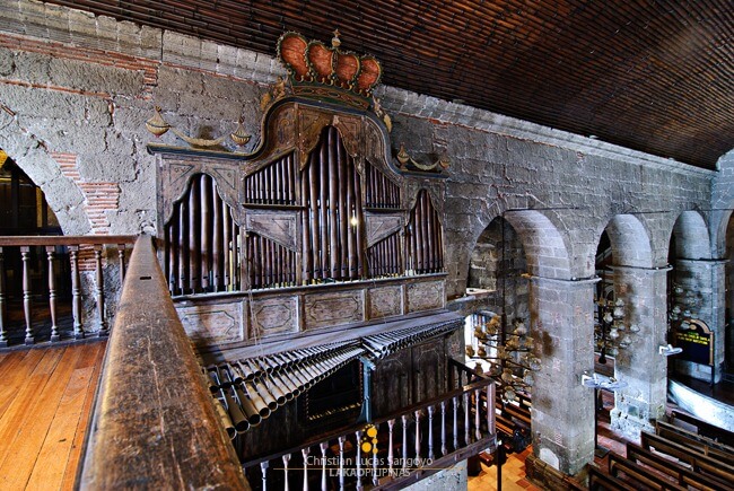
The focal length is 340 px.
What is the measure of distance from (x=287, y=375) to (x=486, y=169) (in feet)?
14.7

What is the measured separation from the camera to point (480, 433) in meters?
4.09

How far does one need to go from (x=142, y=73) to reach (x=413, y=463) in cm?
495

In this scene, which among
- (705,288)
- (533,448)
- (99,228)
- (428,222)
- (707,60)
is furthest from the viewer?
(705,288)

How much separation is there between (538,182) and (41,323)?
24.6 ft

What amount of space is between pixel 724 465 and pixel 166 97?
1020cm

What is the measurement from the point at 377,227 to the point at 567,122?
4827 mm

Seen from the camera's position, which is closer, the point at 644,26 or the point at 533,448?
the point at 644,26

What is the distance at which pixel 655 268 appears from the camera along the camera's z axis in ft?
26.8

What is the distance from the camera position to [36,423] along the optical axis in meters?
1.77

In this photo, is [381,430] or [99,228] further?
[381,430]

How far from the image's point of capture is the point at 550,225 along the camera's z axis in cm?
643

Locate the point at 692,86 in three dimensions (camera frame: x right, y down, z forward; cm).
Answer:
(613, -300, 631)

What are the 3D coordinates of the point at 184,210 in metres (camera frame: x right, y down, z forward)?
(-1.73, -0.33, 3.19)

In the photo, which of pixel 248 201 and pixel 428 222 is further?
pixel 428 222

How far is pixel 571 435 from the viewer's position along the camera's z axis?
20.2ft

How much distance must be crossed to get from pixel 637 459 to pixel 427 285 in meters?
6.66

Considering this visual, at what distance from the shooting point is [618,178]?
768 centimetres

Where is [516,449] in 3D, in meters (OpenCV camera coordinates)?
(2.52, 3.45, 5.66)

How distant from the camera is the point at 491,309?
9875 mm

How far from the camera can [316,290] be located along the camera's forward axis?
370cm

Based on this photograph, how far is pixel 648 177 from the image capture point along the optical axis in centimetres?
845

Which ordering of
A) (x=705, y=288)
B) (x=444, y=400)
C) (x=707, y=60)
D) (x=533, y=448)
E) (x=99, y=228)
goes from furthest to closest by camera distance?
(x=705, y=288), (x=533, y=448), (x=707, y=60), (x=444, y=400), (x=99, y=228)
